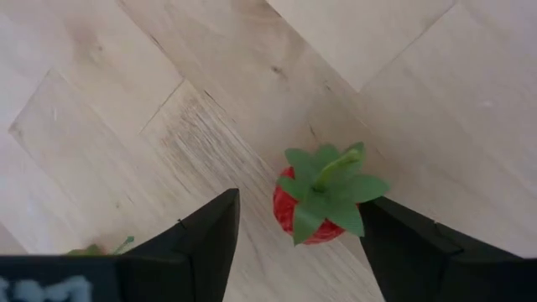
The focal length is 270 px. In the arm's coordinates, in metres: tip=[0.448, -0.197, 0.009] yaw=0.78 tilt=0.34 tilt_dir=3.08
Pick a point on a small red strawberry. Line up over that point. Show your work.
Small red strawberry: pixel (323, 188)
Spot straight below the gripper: (295, 198)
Offset right in the picture ≈ 0.011 m
Offset up in the picture ≈ 0.008 m
Picture right, in the arm's axes = (cos(yaw), sin(yaw)) = (cos(0.78), sin(0.78)) = (0.711, 0.703)
Picture up, in the arm's axes = (-sin(yaw), cos(yaw)) = (-0.703, 0.711)
Move = offset right × picture right + offset up × picture up = 0.011 × (0.711, 0.703) + 0.008 × (-0.703, 0.711) = (0.002, 0.013) m
New position = tip + move = (0.448, -0.197) + (0.002, 0.013) = (0.450, -0.184) m
Length of the move = √(0.002² + 0.013²) = 0.013 m
Lined up already (within 0.02 m)? 0.013 < 0.02, so yes
